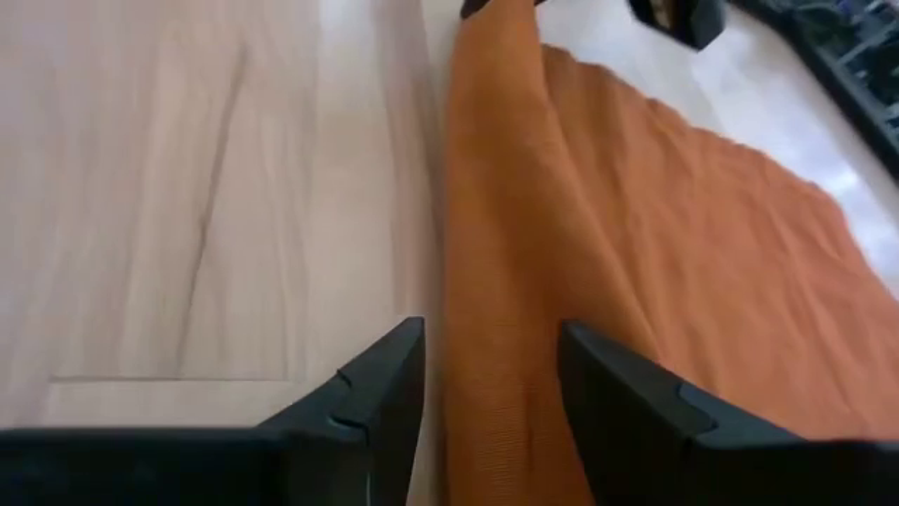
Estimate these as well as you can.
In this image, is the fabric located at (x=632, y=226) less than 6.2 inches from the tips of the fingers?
yes
